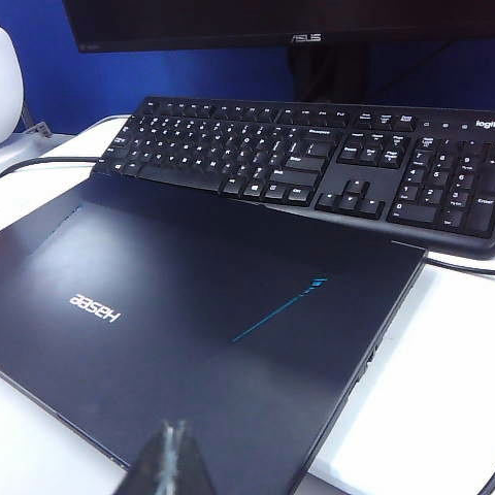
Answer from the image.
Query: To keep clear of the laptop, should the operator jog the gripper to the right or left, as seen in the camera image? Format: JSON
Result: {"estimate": "right"}
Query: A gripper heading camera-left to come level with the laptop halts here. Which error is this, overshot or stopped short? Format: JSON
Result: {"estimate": "stopped short"}
